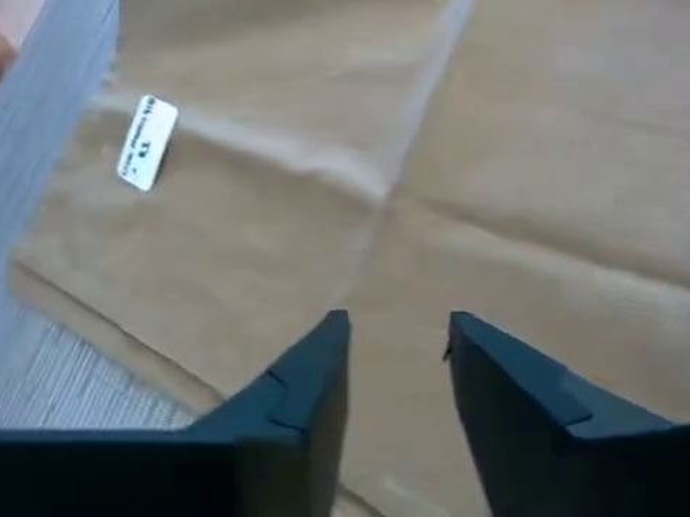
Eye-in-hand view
Q1. Pick the farther one: the spot at x=30, y=72 or the spot at x=275, y=239.
A1. spot at x=30, y=72

Q2. Checking: how far is the spot at x=40, y=259 from my camera right now, in m? Round it. Leave out the unit.
A2. 0.30

Q3. How much further away from here is the spot at x=542, y=216 than the spot at x=525, y=420, in m? Round it. Leave out the unit.
A3. 0.11

Q4. What depth does the camera see the spot at x=404, y=224 at, in m? Round it. Leave out the unit.
A4. 0.20

